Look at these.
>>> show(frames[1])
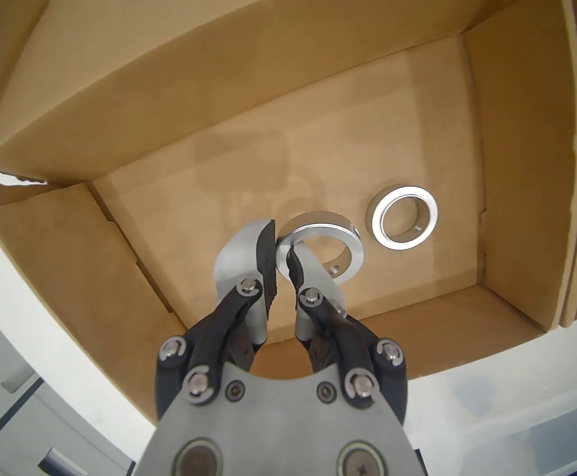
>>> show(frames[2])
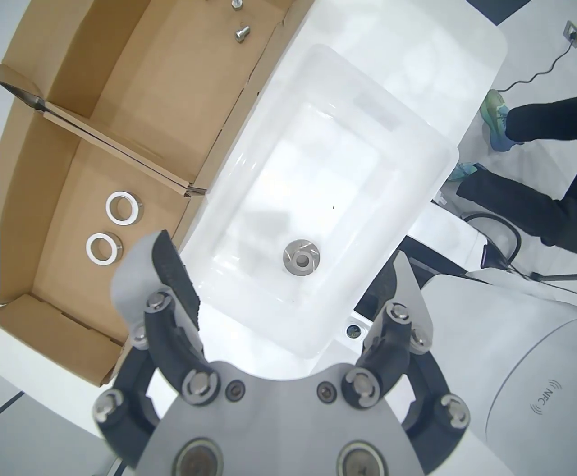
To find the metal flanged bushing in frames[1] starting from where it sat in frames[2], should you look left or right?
Right
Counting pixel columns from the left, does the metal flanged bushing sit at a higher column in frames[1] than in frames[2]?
Yes
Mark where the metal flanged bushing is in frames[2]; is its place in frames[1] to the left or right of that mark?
Right
